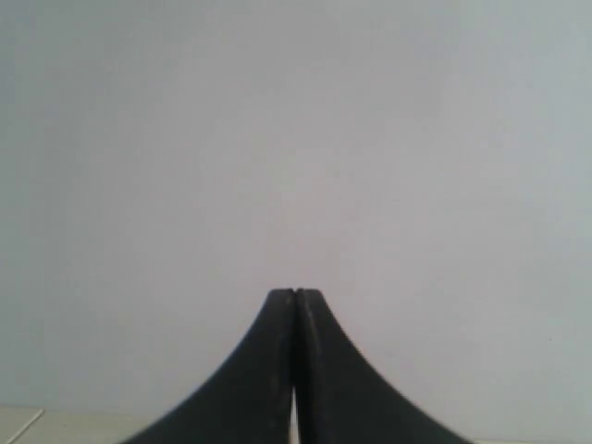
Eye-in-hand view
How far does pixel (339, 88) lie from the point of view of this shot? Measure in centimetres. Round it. 61 centimetres
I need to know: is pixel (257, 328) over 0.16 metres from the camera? No
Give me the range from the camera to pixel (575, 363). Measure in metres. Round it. 0.68 metres
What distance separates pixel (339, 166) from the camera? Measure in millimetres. 635 millimetres
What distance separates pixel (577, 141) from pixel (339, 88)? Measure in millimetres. 329 millimetres
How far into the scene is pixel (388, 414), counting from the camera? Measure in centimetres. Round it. 7 centimetres
